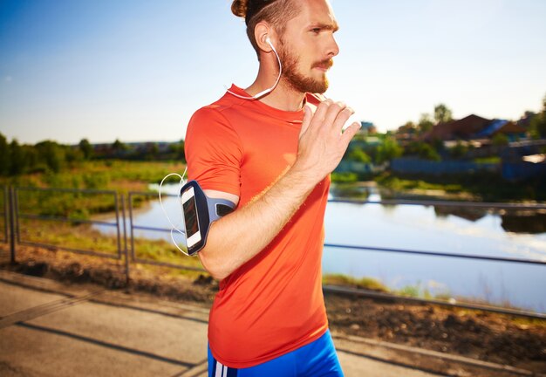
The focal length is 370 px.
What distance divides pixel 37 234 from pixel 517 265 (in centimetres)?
2218

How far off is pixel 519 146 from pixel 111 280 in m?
57.0

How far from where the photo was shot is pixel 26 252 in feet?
20.2

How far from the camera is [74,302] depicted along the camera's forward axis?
13.1 ft

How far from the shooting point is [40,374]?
8.75ft

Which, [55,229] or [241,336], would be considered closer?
[241,336]

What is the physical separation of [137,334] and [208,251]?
2820 millimetres

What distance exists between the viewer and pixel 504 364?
8.81 feet

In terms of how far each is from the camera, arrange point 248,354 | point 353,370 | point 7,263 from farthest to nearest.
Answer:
point 7,263 > point 353,370 > point 248,354

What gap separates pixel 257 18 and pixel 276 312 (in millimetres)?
912

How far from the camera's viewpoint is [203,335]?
3.18 meters

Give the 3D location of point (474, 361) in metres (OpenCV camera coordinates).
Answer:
(1.48, 1.27, 2.69)

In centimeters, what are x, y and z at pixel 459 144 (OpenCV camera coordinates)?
(2799, -662, 5491)

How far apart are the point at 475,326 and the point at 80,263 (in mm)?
4993

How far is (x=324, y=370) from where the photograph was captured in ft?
3.81

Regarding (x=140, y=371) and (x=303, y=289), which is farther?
(x=140, y=371)

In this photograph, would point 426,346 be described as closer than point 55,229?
Yes

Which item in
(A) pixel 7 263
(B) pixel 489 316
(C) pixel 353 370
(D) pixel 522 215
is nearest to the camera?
(C) pixel 353 370

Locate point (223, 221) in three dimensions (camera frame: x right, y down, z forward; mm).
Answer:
(-114, 76, 848)

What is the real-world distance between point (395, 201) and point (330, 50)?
6.65 feet

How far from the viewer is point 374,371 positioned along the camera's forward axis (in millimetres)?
2615

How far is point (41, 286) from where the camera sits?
14.7ft

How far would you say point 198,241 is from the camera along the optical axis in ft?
2.85
